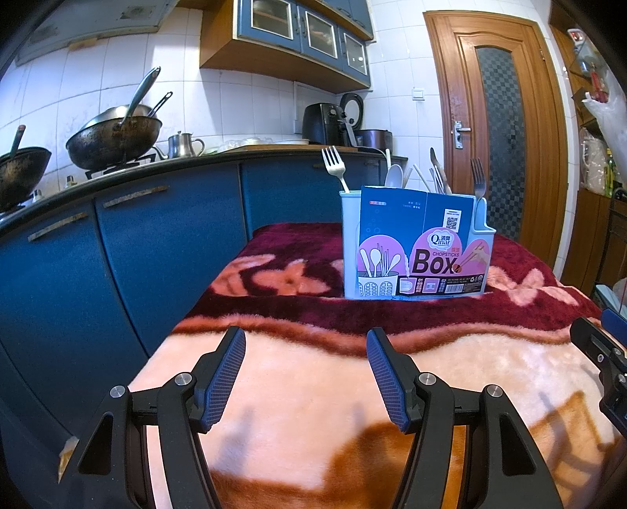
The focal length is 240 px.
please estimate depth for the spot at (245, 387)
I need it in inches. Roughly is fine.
6 inches.
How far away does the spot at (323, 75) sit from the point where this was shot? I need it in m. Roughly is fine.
1.09 meters.
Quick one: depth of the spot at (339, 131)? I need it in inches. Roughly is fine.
44 inches.
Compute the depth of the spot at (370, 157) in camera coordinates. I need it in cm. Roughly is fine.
106 centimeters.
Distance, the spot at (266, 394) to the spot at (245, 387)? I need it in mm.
18 millimeters.
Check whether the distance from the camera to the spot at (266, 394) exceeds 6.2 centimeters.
Yes.
